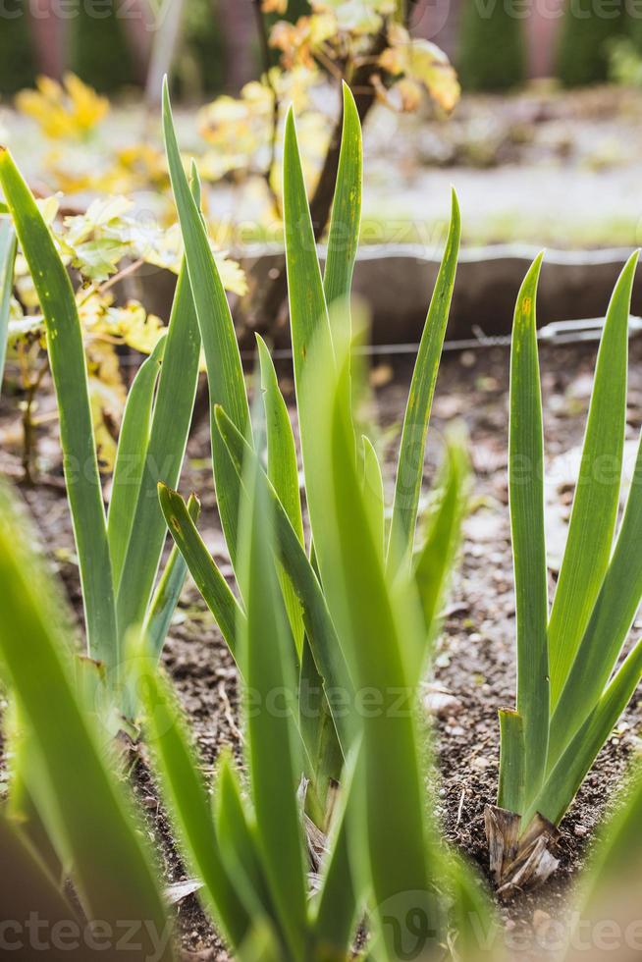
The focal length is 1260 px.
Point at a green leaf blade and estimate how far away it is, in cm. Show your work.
Position in the image: (528, 533)
Opposite edges: (536, 792), (540, 254)
Apparent span = √((540 - 536)² + (792 - 254)²) = 538 px
Physical span ≈ 24.7 cm
Distance from the camera = focal length × physical span / apparent span = 1260 × 24.7 / 538 = 57.8 cm
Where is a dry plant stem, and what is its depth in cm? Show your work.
Position in the image: (519, 850)
Opposite edges: (505, 809), (531, 888)
Apparent span = √((531 - 505)² + (888 - 809)²) = 83 px
Physical span ≈ 4.0 cm
Distance from the camera = focal length × physical span / apparent span = 1260 × 4.0 / 83 = 60.7 cm
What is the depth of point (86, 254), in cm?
72.8
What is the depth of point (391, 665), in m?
0.443
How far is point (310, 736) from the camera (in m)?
0.608
